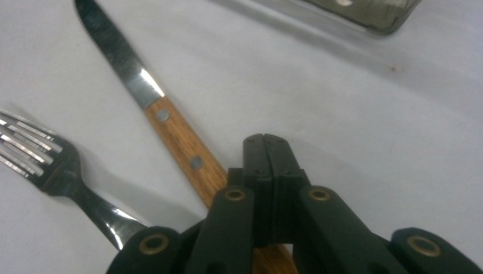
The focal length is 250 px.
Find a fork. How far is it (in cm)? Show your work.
Pixel: (51, 166)
Endpoints: (52, 195), (80, 157)
Span in the image = sqrt((80 - 52)**2 + (195 - 157)**2) = 47 px
Actual span ~ 2.1 cm
Distance from the camera = focal length * actual span / span in the image = 250 * 2.1 / 47 = 11.2 cm
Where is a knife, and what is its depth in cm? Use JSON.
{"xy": [171, 131], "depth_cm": 11.9}
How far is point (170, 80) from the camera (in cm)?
13.0
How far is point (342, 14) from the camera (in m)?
0.131
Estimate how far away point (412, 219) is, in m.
0.104
